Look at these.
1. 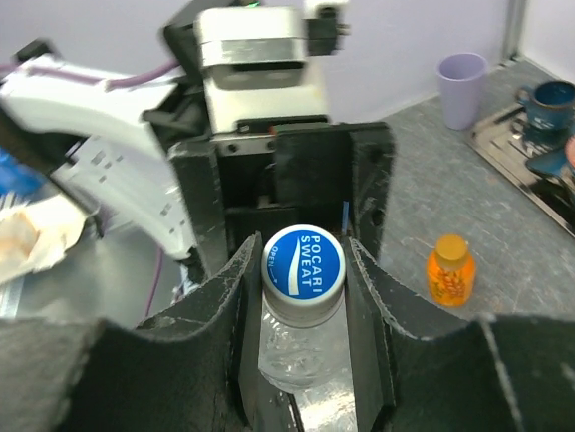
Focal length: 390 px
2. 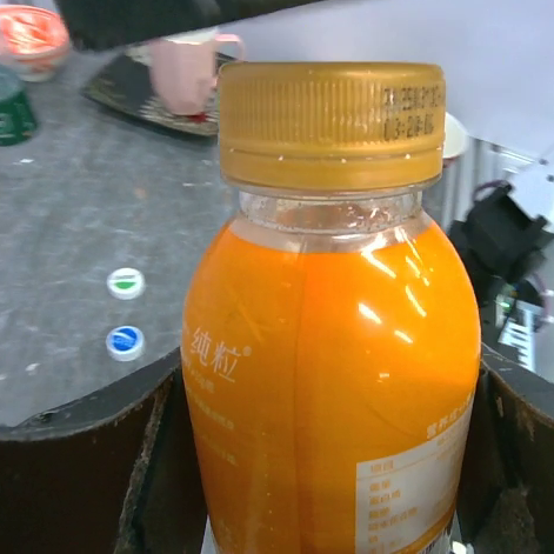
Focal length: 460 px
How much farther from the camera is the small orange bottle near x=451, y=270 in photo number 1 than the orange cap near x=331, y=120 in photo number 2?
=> 16.9 inches
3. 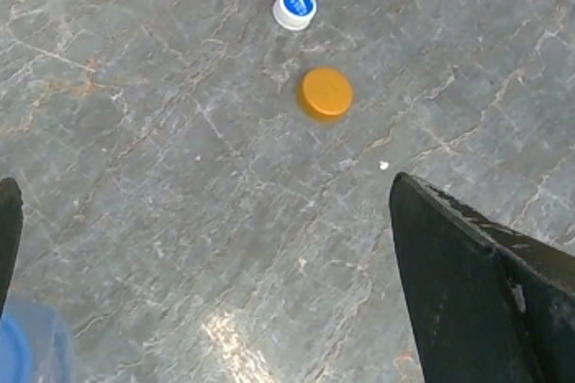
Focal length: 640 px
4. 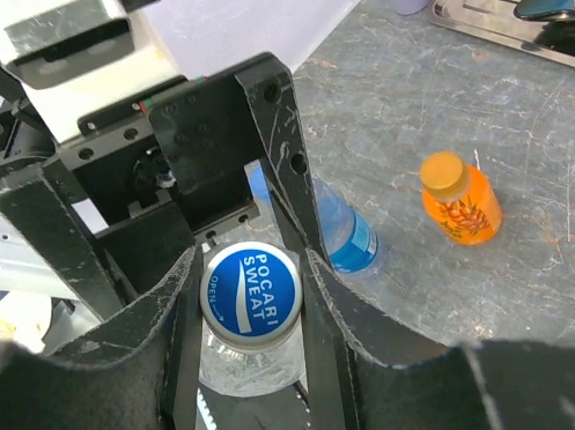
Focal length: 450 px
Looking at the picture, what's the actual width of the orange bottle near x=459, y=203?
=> approximately 2.4 inches
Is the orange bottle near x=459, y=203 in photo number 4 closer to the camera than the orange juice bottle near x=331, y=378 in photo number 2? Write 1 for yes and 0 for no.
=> 0
